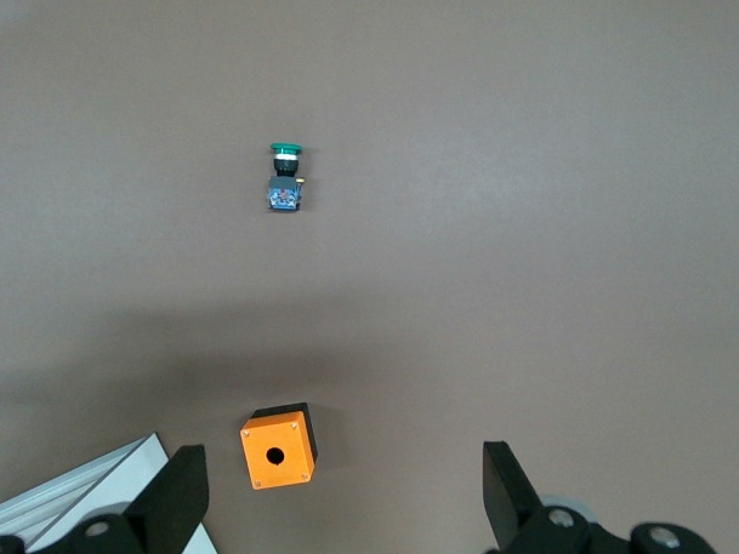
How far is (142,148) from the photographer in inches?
23.44

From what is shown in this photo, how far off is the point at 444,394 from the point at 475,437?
0.071 m

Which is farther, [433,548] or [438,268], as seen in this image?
[433,548]

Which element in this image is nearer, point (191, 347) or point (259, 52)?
point (259, 52)

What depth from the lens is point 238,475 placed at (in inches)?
24.99

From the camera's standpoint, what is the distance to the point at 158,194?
23.64 inches

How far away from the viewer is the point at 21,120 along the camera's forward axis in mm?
599

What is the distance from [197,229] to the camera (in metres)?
0.603

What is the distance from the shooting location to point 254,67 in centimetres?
57.8

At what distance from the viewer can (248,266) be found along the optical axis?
604 millimetres

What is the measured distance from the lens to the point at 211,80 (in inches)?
22.91

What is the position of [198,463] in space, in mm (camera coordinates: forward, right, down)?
(144, -53, 57)

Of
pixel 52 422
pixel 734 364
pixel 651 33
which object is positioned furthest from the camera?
pixel 52 422

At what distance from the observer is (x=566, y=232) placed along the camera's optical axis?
579mm

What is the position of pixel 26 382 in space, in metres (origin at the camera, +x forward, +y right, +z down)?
(0.635, -0.464, 0.143)

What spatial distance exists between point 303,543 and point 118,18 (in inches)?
28.47

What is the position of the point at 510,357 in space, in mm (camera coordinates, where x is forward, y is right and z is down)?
(599, 181, 103)

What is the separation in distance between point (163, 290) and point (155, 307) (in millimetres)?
25

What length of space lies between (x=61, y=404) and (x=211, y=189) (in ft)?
1.180

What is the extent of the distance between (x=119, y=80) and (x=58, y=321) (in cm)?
32.4

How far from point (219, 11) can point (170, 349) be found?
1.412 ft

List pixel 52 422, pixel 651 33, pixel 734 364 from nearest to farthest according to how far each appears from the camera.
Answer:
1. pixel 651 33
2. pixel 734 364
3. pixel 52 422
